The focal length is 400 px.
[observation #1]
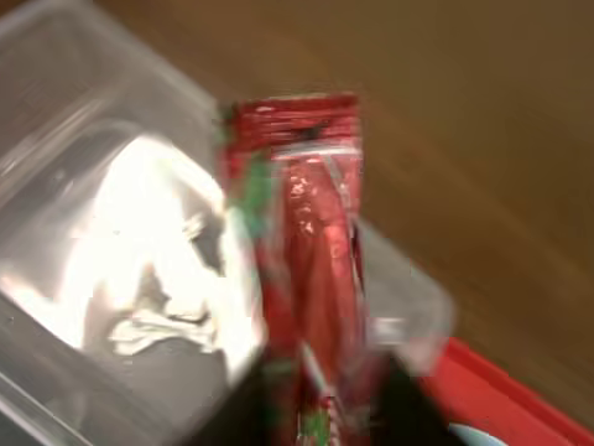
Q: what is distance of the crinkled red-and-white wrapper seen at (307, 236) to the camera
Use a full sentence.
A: From the lens, the crinkled red-and-white wrapper seen at (307, 236) is about 9.3 centimeters away.
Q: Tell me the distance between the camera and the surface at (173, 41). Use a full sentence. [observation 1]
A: Relative to the camera, the surface at (173, 41) sits at a depth of 39.7 centimeters.
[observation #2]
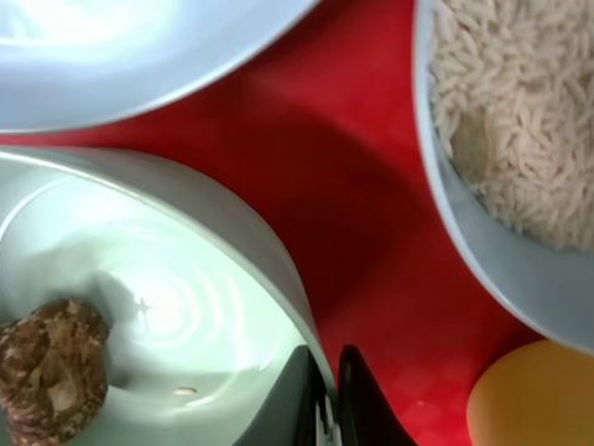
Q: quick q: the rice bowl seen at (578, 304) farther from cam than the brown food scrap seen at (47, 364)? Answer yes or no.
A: no
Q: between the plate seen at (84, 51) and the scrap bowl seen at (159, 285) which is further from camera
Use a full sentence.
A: Of the pair the plate seen at (84, 51) and the scrap bowl seen at (159, 285), the one farther out is the scrap bowl.
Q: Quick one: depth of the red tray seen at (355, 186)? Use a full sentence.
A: The photo places the red tray seen at (355, 186) at a depth of 11.1 centimeters.
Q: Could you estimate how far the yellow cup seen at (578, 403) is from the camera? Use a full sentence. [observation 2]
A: The yellow cup seen at (578, 403) lies at roughly 10.4 centimeters from the camera.
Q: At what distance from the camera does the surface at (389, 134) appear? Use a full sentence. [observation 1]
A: The estimated depth of the surface at (389, 134) from the camera is 40.1 centimeters.
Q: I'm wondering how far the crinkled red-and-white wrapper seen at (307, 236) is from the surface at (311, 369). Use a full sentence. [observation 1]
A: The Euclidean distance from the surface at (311, 369) to the crinkled red-and-white wrapper seen at (307, 236) measures 3.0 centimeters.
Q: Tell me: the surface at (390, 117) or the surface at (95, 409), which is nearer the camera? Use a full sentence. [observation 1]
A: Of the surface at (95, 409) and the surface at (390, 117), the one nearer the lens is the surface at (95, 409).
